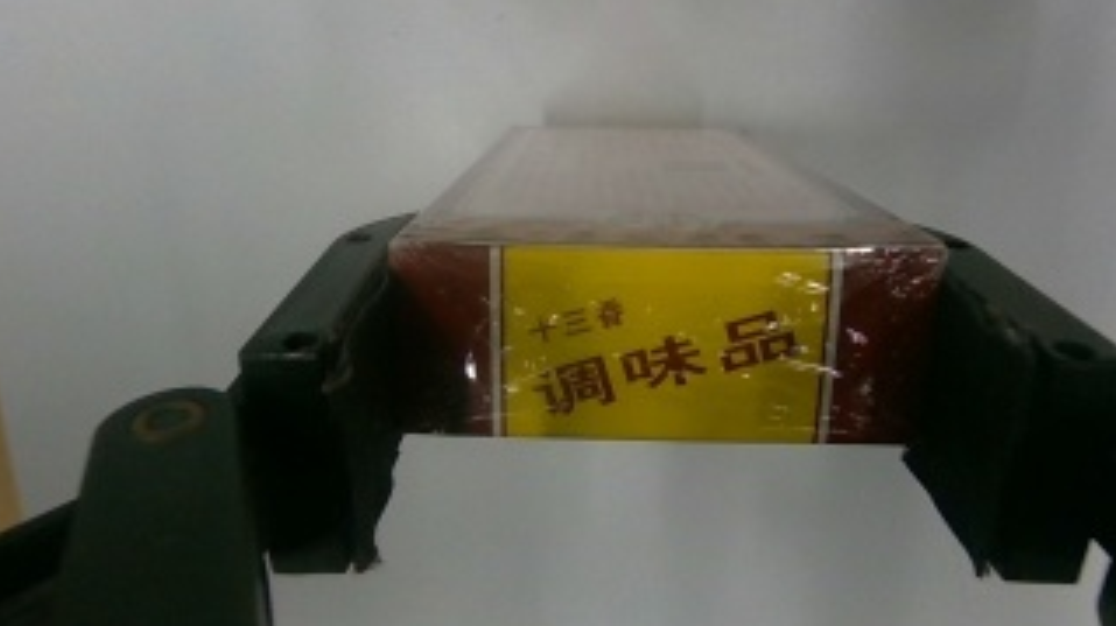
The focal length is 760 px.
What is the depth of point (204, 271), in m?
0.235
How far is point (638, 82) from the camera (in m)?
0.210
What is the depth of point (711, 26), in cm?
20.4
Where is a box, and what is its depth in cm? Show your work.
Pixel: (659, 292)
Opposite edges: (396, 278), (935, 290)
Size in pixels = sqrt((935 - 396)^2 + (290 - 278)^2) = 539 px
True size ≈ 5.3 cm
Distance from the camera = focal length * true size / size in pixels = 760 * 5.3 / 539 = 7.5 cm
